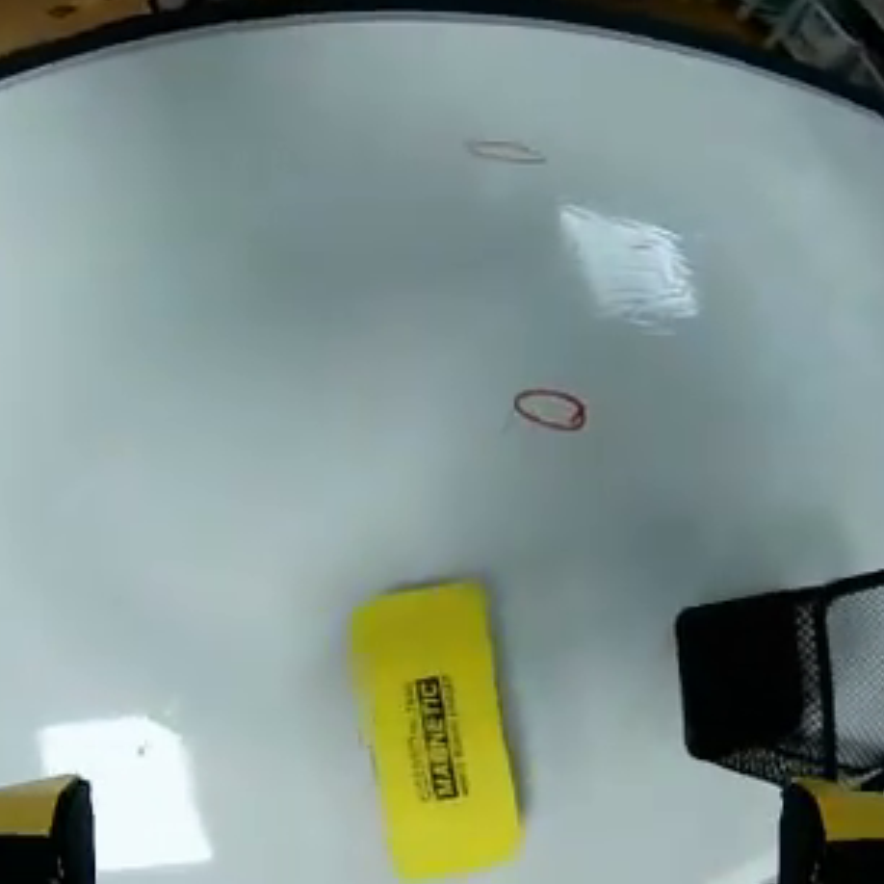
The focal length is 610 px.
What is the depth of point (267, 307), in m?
0.25
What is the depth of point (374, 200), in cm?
27.4
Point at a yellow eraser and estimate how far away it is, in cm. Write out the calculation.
Location: (426, 671)
Endpoints: (371, 742), (502, 721)
Size in the image = √((502 − 371)² + (742 − 721)²) = 133 px
True size ≈ 4.8 cm
Depth = focal length × true size / size in the image = 610 × 4.8 / 133 = 22.0 cm
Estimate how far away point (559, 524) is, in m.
0.26
